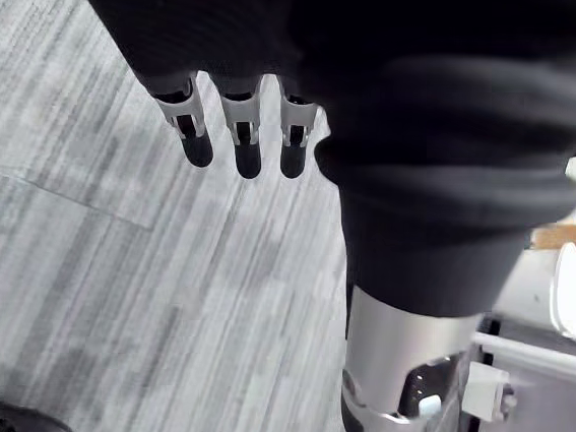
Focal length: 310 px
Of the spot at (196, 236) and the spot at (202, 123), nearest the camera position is the spot at (202, 123).
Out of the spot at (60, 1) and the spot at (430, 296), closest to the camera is the spot at (430, 296).
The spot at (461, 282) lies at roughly 6.8 centimeters from the camera.
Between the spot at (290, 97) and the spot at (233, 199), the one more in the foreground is the spot at (290, 97).
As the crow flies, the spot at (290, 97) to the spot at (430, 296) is 9.8 centimeters.
